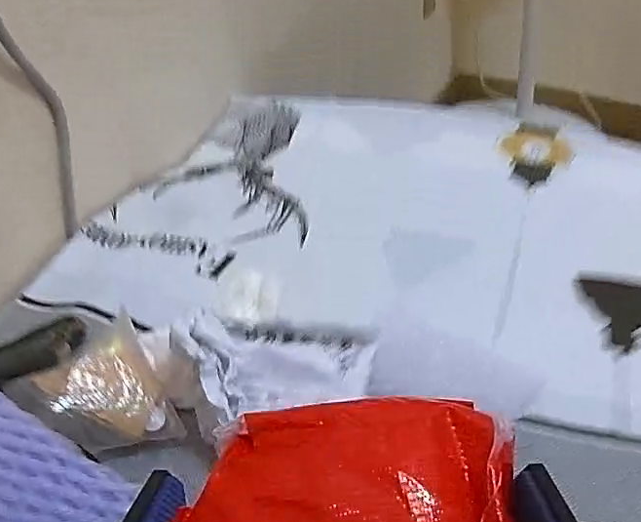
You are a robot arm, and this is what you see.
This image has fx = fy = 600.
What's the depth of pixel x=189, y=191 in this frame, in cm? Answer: About 44.1 cm
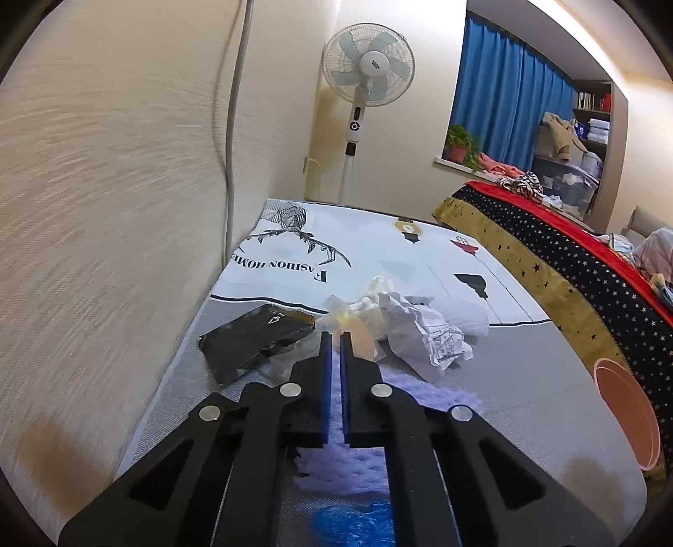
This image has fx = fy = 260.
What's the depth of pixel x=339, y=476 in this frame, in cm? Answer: About 10.2 cm
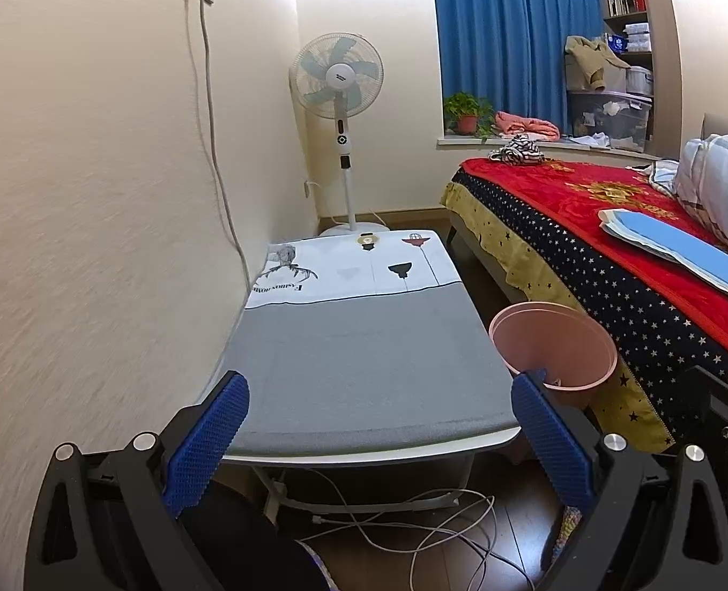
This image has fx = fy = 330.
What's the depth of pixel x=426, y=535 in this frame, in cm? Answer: About 50.5 cm
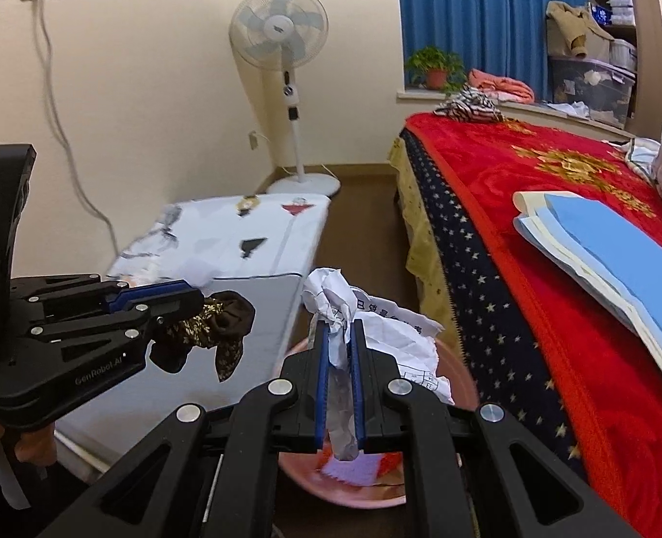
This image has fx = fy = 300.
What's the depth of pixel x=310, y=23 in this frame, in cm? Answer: About 96.7 cm
